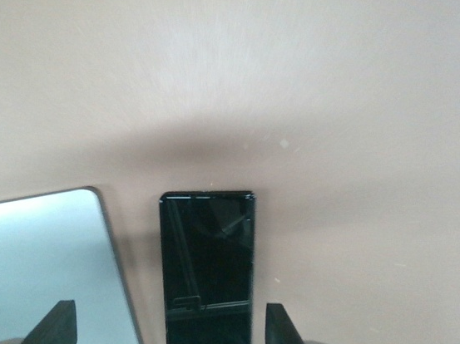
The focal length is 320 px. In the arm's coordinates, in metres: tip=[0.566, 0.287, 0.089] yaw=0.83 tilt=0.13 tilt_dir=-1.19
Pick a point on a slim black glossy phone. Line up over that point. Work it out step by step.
Slim black glossy phone: at (207, 279)
Spot straight below the gripper: (186, 247)
Offset right in the picture ≈ 0.015 m
Offset up in the picture ≈ -0.027 m
Picture right, in the arm's axes = (cos(yaw), sin(yaw)) = (cos(0.83), sin(0.83)) = (0.675, 0.738)
Picture up, in the arm's axes = (-sin(yaw), cos(yaw)) = (-0.738, 0.675)
Move = offset right × picture right + offset up × picture up = 0.015 × (0.675, 0.738) + (-0.027) × (-0.738, 0.675) = (0.030, -0.007) m
Target = tip + move = (0.566, 0.287) + (0.030, -0.007) = (0.596, 0.280) m
Length of the move = √(0.030² + (-0.007)²) = 0.031 m
Lined up before the move (within 0.02 m)? 0.031 ≥ 0.02, so no
